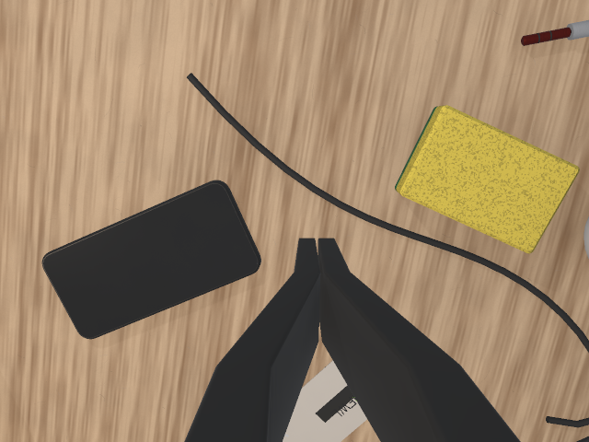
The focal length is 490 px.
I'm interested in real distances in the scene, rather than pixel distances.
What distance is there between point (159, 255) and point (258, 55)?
157 mm

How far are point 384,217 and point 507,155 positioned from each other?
0.297 ft

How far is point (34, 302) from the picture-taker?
0.375m

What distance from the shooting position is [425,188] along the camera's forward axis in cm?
31.8

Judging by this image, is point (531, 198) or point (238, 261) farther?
point (238, 261)

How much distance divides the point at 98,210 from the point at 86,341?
105 mm

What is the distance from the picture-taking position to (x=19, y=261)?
0.369 m

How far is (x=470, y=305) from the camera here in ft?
1.181

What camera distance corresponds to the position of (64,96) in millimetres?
343

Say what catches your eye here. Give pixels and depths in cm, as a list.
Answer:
- plug [559,33]: 31.3 cm
- sponge [485,178]: 31.5 cm
- phone [153,260]: 35.5 cm
- card [325,410]: 38.1 cm

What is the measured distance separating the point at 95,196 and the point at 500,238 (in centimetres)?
28.5

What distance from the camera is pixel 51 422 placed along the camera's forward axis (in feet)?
1.296

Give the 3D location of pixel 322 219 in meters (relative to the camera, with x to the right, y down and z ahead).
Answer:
(0.020, -0.001, 0.352)

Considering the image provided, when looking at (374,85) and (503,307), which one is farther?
(503,307)

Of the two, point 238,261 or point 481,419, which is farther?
point 238,261

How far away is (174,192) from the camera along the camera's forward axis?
353mm

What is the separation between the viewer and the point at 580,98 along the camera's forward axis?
328 mm

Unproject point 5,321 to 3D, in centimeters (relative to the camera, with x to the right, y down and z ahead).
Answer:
(-22.4, 7.8, 37.9)
